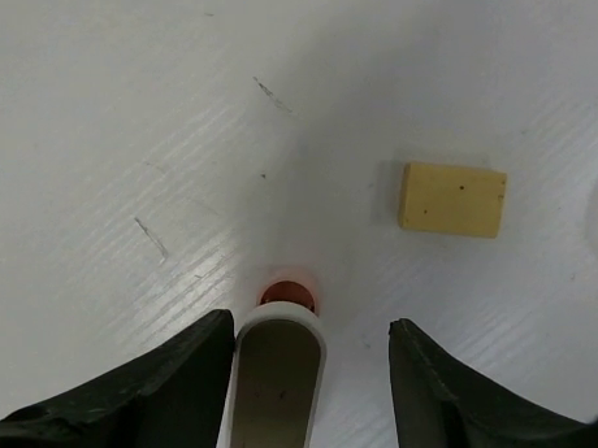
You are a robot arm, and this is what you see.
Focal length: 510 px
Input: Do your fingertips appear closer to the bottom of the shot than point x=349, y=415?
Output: no
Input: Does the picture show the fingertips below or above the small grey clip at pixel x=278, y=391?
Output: above
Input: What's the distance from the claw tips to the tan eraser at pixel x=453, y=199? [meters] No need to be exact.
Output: about 0.06 meters
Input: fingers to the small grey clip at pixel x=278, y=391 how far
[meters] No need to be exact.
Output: about 0.02 meters
